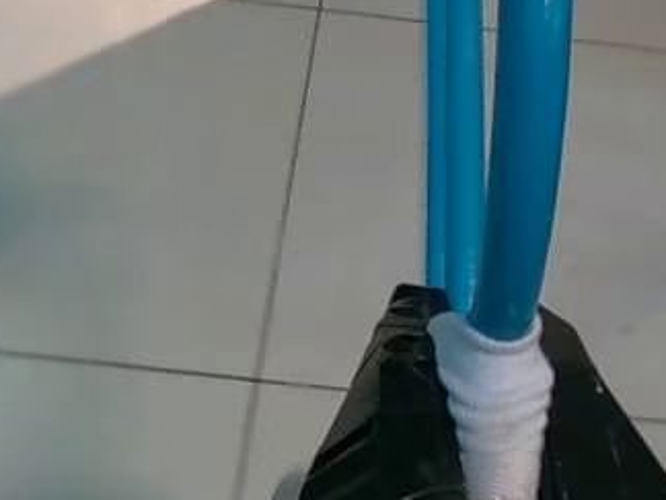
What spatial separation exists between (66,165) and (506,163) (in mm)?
909

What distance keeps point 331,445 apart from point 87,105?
94.2 cm

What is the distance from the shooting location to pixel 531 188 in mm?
63

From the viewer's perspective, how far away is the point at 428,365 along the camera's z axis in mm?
77

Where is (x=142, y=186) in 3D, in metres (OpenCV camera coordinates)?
(-0.204, -0.069, 0.904)

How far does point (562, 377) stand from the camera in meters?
0.07

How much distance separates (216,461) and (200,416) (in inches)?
1.80

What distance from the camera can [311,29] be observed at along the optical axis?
40.63 inches

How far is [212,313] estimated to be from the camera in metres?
0.84

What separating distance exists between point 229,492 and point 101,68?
0.52 meters

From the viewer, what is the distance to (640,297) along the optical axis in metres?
0.85

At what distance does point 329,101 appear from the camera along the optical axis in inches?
38.24

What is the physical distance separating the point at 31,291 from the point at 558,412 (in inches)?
33.05

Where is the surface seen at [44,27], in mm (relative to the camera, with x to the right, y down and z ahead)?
(-351, -271, 1018)

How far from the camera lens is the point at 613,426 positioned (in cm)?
7.2

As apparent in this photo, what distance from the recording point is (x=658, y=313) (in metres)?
0.84

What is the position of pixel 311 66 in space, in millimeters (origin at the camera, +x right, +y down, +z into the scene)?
(-26, -222, 999)

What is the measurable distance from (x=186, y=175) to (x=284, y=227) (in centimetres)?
12.6
